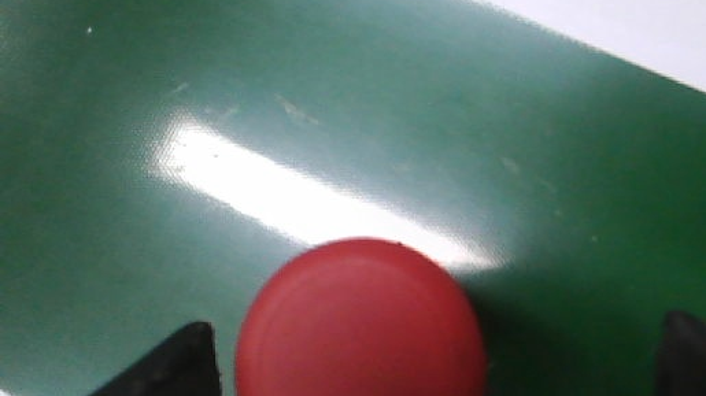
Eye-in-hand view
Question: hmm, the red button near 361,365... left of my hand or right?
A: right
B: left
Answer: B

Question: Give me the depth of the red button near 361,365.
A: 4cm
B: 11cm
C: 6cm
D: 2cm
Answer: B

